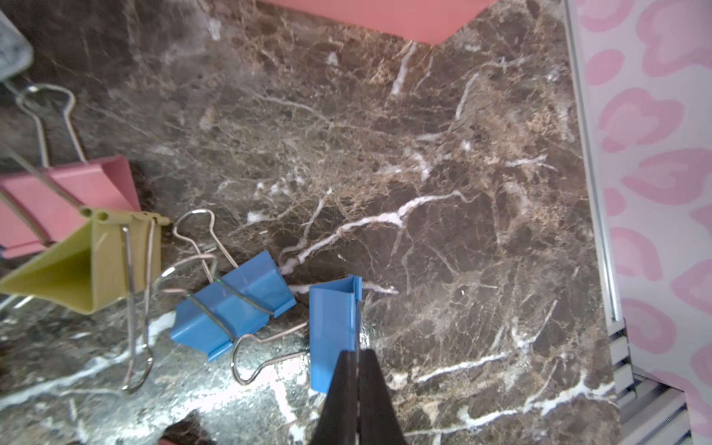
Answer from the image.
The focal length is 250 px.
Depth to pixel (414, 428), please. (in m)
0.173 m.

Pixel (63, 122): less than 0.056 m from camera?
No.

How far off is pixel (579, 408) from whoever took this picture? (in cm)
22.6 cm.

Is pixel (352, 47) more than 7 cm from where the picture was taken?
Yes.

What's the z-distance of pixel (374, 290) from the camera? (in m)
0.166 m.

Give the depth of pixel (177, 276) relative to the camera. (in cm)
13.2 cm.

